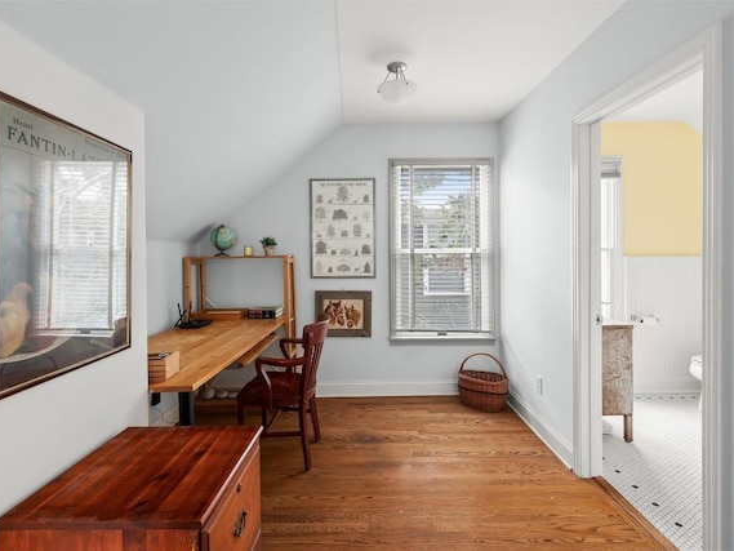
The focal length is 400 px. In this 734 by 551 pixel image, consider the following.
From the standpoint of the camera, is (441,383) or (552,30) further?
(441,383)

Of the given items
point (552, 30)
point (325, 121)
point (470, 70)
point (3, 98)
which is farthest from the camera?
point (325, 121)

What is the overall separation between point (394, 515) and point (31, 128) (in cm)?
207

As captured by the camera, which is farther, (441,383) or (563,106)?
(441,383)

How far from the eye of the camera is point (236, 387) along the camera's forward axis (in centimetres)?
346

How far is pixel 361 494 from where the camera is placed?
6.92ft

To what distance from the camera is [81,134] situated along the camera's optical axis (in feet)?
3.96

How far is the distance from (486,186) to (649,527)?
2.61m

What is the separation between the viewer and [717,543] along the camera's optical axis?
54.3 inches

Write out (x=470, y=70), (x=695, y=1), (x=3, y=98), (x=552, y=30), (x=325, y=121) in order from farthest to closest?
(x=325, y=121), (x=470, y=70), (x=552, y=30), (x=695, y=1), (x=3, y=98)

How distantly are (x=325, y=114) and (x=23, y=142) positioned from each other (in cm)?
226

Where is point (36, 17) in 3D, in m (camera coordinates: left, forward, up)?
(0.83, 1.00, 0.65)

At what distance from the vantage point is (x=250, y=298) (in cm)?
349

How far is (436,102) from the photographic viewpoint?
304 cm

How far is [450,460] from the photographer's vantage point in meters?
2.45

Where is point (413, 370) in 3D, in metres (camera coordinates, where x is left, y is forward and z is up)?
(-0.42, 3.56, -0.86)

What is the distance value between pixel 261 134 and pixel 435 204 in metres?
1.68

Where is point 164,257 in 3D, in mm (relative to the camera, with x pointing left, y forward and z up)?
(1479, 2889, 132)

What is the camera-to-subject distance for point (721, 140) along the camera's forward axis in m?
1.34

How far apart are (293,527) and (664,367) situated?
11.2ft

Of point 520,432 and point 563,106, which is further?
point 520,432

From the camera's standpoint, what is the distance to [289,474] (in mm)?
2301

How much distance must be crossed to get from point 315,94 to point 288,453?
2.33 metres
